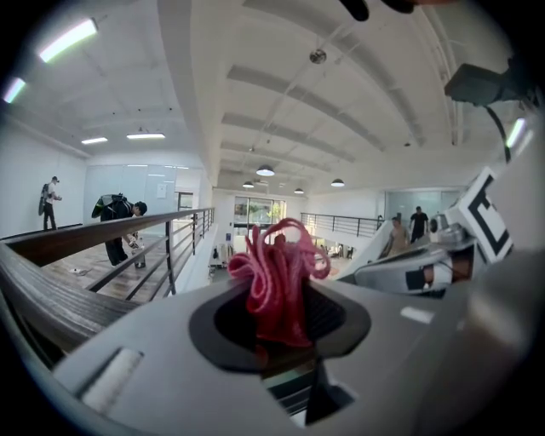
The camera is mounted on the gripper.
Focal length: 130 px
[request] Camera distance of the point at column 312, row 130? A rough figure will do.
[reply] 360 centimetres
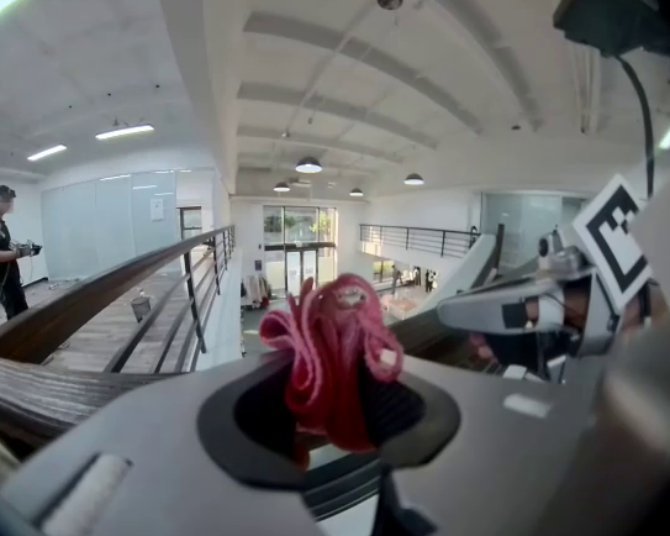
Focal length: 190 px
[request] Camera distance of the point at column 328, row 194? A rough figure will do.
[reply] 667 centimetres
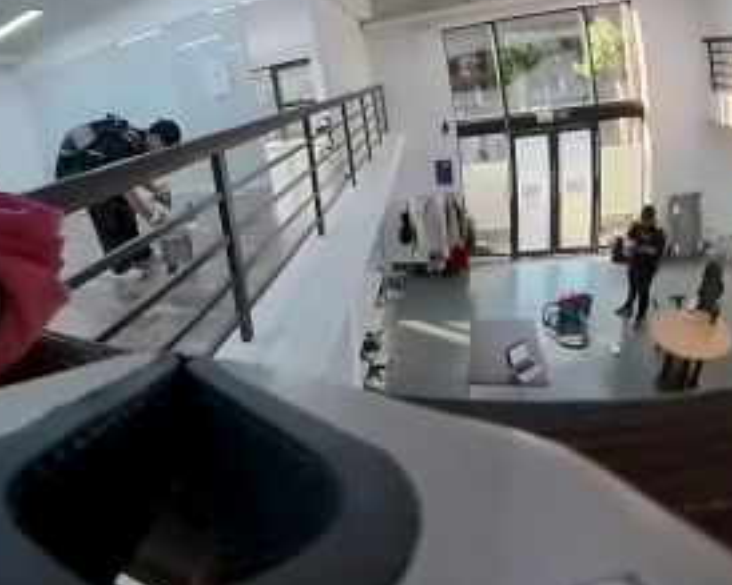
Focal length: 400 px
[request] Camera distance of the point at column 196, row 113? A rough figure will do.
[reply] 427 centimetres
